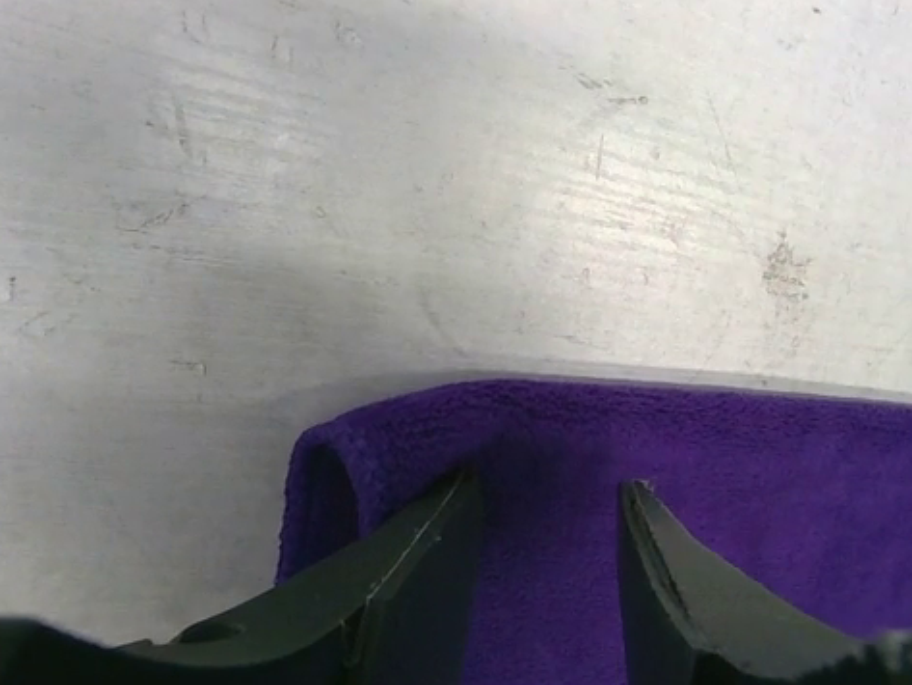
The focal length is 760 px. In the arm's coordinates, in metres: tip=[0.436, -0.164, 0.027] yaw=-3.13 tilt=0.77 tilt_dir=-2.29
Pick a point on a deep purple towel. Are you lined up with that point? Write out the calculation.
Deep purple towel: at (884, 514)
Where the gripper would land, going straight down: (522, 477)
Error right in the picture ≈ 0.128 m
Error up in the picture ≈ -0.044 m
Picture right, in the arm's axes = (cos(yaw), sin(yaw)) = (cos(-3.13), sin(-3.13)) = (-1.000, -0.012)
Picture up, in the arm's axes = (-sin(yaw), cos(yaw)) = (0.012, -1.000)
Move = error right × picture right + error up × picture up = 0.128 × (-1.000, -0.012) + (-0.044) × (0.012, -1.000) = (-0.129, 0.042) m
Target = tip + move = (0.436, -0.164) + (-0.129, 0.042) = (0.307, -0.122) m
Distance to move = √((-0.129)² + 0.042²) = 0.136 m
Lined up (within 0.02 m)? 0.136 ≥ 0.02, so no
